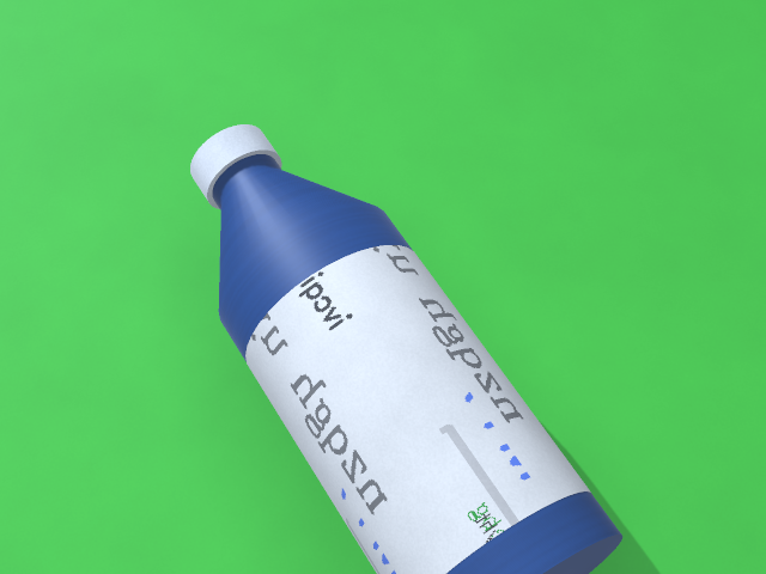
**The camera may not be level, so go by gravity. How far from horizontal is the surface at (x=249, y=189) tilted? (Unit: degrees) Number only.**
32

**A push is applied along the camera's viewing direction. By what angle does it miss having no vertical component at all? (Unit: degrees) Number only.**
61

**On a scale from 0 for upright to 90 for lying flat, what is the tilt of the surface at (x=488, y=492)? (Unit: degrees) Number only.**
89

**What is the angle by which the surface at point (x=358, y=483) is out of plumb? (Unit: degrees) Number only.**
35

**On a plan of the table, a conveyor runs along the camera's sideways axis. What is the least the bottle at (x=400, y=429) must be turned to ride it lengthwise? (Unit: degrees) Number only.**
58

